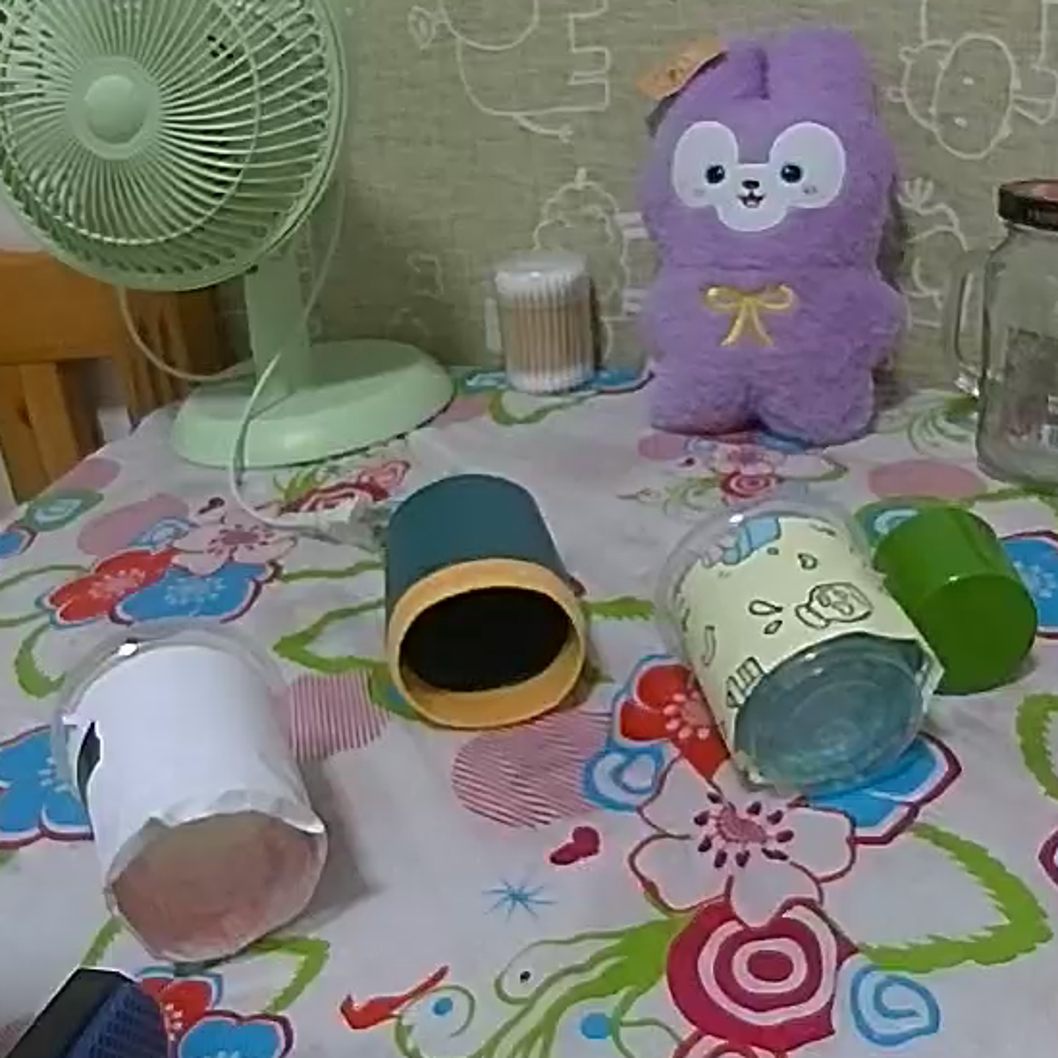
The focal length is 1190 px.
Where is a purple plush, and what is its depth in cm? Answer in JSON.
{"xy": [767, 168], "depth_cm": 56.9}
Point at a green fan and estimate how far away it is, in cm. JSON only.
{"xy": [158, 64], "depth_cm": 47.8}
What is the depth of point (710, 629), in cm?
36.1
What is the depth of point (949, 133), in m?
0.605
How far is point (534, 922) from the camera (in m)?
0.322
